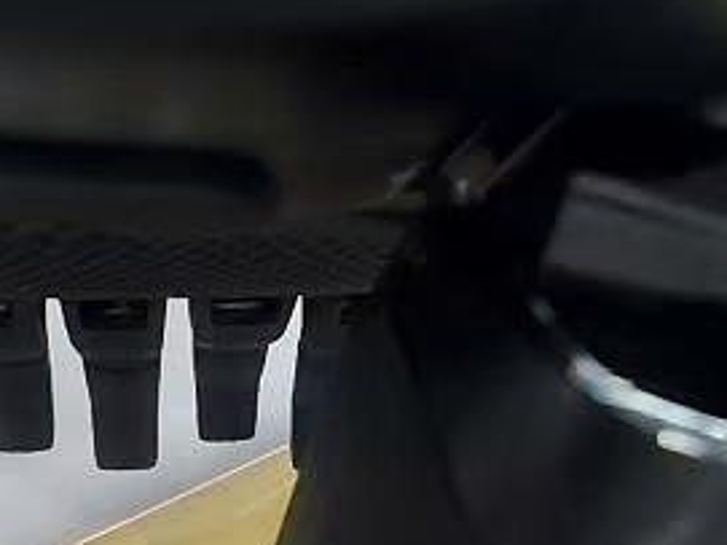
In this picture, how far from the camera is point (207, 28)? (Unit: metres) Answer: About 0.051 meters.
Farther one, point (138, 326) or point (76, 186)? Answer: Point (138, 326).
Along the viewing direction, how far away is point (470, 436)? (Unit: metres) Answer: About 0.058 meters.
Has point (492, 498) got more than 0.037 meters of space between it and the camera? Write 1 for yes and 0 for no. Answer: 1
